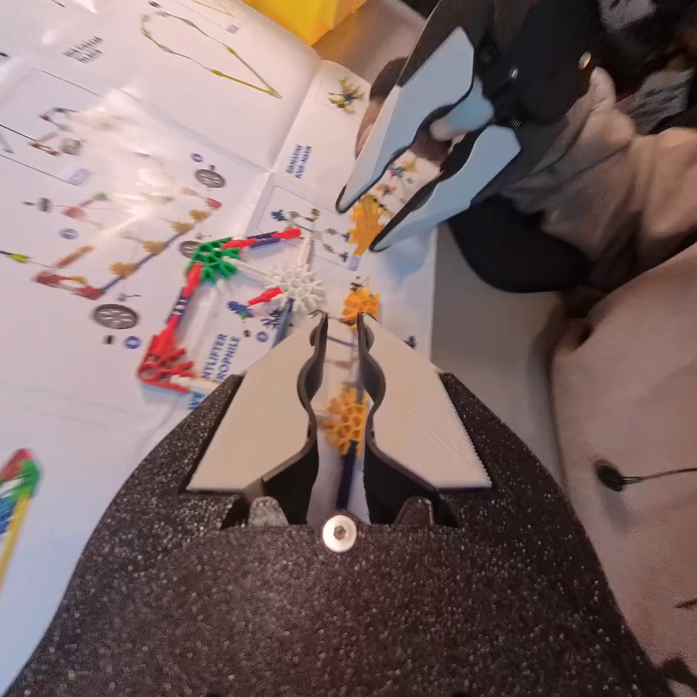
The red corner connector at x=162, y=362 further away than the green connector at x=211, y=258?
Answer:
no
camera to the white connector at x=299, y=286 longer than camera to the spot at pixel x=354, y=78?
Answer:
no
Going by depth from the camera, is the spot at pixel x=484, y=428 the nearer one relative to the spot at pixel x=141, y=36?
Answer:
yes
